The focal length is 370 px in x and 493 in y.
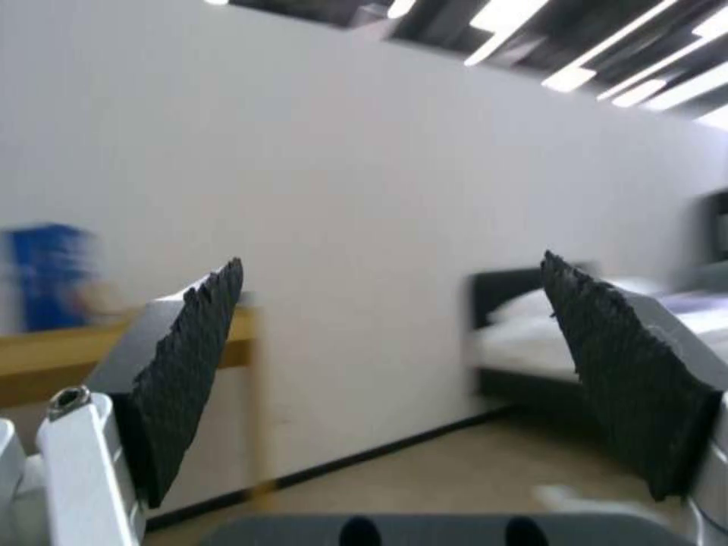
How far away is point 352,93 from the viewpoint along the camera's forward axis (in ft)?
7.770

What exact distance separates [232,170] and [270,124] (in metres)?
0.307

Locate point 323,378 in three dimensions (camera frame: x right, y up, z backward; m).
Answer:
(-0.248, -0.467, -2.209)

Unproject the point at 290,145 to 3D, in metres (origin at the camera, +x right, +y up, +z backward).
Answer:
(-0.444, 0.580, -2.208)

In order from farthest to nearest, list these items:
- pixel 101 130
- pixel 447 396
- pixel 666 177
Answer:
pixel 666 177 > pixel 447 396 > pixel 101 130

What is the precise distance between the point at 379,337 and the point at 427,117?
119.2cm

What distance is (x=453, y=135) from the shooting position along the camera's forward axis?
2.627 m

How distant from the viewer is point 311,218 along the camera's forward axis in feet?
7.327

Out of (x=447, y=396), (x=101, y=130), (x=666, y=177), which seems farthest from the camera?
(x=666, y=177)

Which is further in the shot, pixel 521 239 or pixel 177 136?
pixel 521 239

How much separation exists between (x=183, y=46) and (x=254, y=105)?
42.8 cm

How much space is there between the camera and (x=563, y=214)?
2959 millimetres

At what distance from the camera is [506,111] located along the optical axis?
9.217 ft

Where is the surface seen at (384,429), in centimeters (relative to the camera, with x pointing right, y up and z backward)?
(12.3, -73.6, -232.0)

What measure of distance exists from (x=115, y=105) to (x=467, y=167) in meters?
2.174

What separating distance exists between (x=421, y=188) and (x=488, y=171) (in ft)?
1.921

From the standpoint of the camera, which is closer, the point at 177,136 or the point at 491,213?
the point at 177,136

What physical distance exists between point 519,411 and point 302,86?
7.458ft

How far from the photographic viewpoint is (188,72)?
2.021m

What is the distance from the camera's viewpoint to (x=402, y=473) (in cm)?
206.2

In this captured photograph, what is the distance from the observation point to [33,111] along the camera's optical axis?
176.1 centimetres

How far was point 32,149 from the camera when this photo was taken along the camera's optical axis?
68.99 inches

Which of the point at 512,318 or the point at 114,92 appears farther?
the point at 512,318
